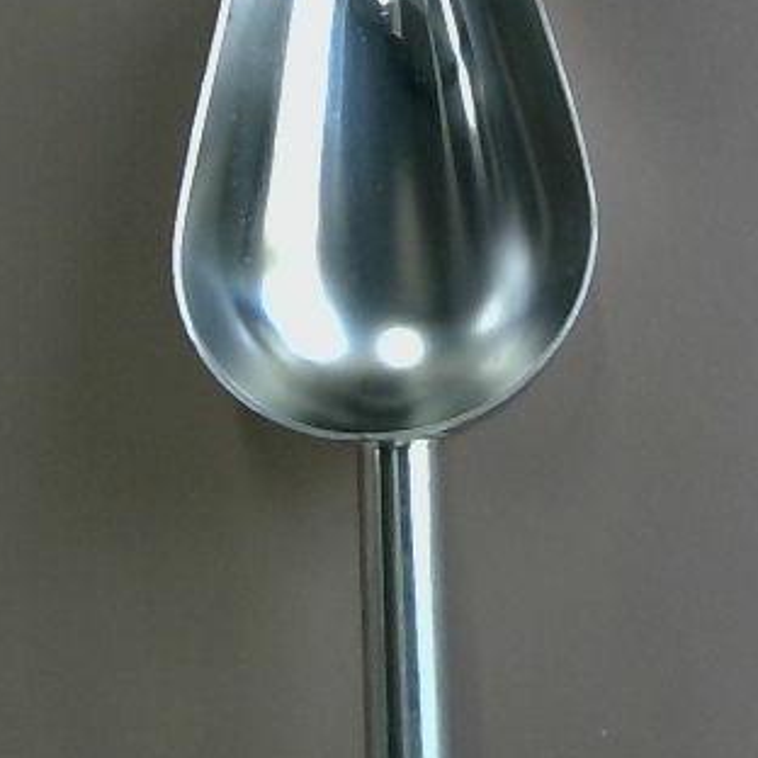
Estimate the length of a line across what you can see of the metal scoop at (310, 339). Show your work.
Real size ≈ 8.0 cm
Endpoints: (185, 322), (533, 371)
Apparent size = sqrt((533 - 185)^2 + (371 - 322)^2) = 351 px
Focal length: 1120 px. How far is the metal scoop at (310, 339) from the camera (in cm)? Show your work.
Distance from the camera = focal length * real size / apparent size = 1120 * 8.0 / 351 = 25.5 cm
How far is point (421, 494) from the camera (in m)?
0.264
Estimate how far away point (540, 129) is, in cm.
27.5
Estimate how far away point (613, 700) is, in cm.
27.7
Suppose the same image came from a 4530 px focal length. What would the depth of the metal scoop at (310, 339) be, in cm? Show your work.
Distance from the camera = focal length * real size / apparent size = 4530 * 8.0 / 351 = 103.2 cm
